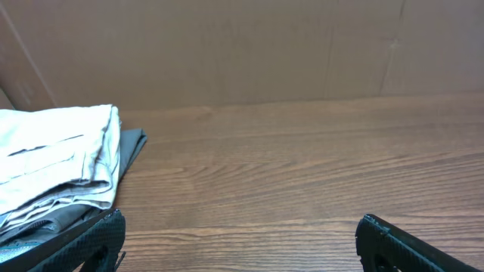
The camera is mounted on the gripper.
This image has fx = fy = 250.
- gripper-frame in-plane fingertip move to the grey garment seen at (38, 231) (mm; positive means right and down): [-221, 136]
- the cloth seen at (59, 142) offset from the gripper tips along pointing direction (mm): 242
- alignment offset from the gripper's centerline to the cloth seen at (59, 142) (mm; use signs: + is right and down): [-266, 91]
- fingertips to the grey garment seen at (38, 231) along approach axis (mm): 119
